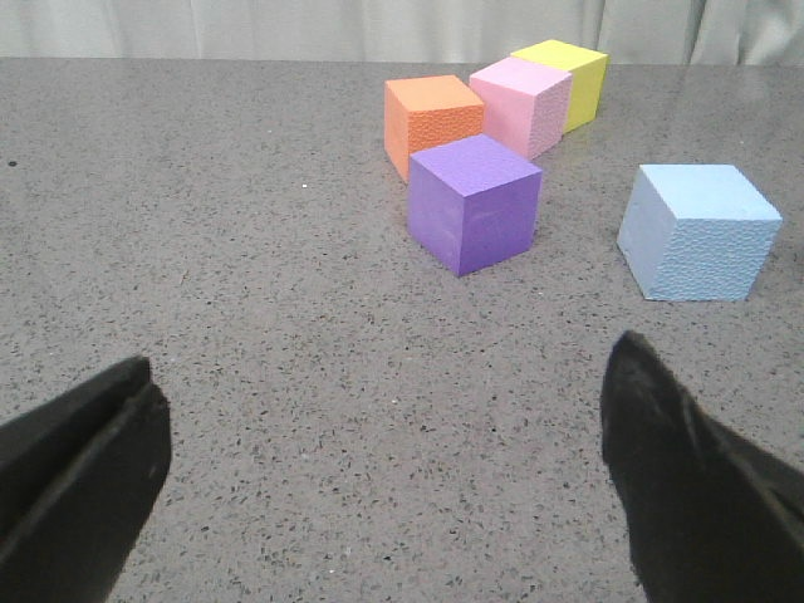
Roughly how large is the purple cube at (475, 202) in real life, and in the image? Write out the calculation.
True size ~ 8.8 cm
Opposite edges: (475, 136), (475, 269)
Size in pixels = 269 - 136 = 133 px
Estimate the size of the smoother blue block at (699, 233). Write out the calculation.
True size ~ 8.1 cm
Opposite edges: (699, 165), (699, 299)
Size in pixels = 299 - 165 = 134 px
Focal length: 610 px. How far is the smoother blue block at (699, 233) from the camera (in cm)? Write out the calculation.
Distance = focal length * true size / size in pixels = 610 * 8.1 / 134 = 36.9 cm
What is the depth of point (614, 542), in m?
0.25
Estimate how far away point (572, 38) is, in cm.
68.4
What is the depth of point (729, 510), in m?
0.07
